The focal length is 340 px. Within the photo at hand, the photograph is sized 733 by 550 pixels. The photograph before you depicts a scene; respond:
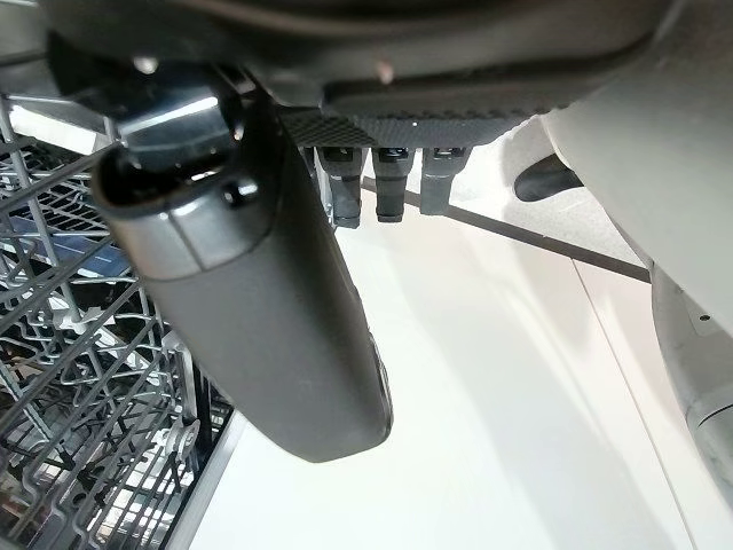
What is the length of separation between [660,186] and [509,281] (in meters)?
0.553

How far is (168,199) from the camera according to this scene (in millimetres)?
43

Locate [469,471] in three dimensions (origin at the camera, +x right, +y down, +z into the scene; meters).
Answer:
(0.099, 0.177, 0.336)

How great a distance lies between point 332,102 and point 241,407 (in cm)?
5.6

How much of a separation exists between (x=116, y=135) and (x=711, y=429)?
314mm

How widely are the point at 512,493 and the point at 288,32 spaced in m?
0.392

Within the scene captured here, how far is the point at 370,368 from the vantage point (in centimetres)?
7.2

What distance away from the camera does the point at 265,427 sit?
7.2cm

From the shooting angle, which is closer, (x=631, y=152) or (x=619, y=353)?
(x=631, y=152)

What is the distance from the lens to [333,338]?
61mm

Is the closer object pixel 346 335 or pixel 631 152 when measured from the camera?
pixel 346 335

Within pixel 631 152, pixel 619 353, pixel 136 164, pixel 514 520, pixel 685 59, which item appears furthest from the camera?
pixel 619 353

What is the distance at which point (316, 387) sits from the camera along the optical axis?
0.065m

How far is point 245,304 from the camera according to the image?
0.052 metres

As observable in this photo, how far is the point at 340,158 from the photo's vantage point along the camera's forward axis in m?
0.125

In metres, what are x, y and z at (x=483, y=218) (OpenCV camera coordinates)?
(0.270, -0.159, 0.799)

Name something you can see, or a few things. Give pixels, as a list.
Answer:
- dishwasher rack (80, 377)

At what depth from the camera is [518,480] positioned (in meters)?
0.340
